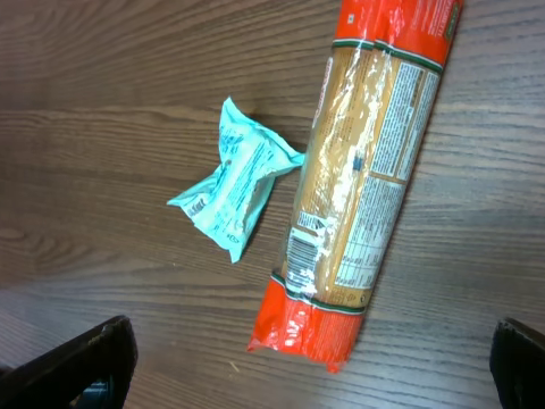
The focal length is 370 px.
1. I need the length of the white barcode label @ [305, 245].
1.8 inches
